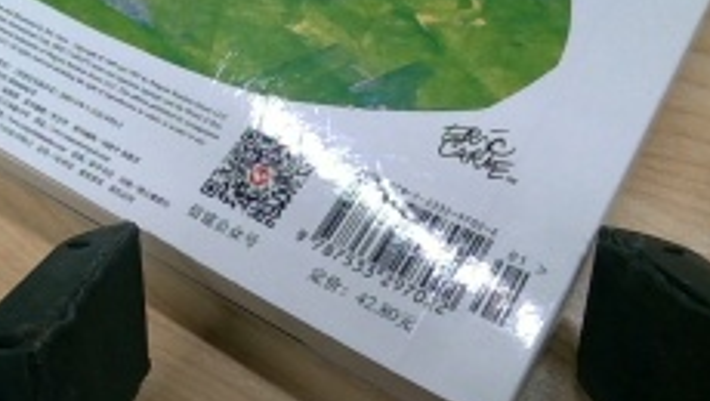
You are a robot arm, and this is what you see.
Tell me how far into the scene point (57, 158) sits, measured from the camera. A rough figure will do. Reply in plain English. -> The depth is 0.10 metres.
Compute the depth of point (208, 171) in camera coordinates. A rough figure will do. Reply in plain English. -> Looks like 0.10 metres.
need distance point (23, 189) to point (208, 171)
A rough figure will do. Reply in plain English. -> Around 0.05 metres.
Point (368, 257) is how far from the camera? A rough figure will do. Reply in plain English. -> Maybe 0.09 metres.
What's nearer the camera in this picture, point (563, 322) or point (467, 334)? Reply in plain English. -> That's point (467, 334).
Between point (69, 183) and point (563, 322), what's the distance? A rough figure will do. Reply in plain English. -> Somewhere around 0.08 metres.
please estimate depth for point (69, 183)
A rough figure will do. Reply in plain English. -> Around 0.10 metres.
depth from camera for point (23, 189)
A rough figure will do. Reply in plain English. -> About 0.13 metres from the camera.
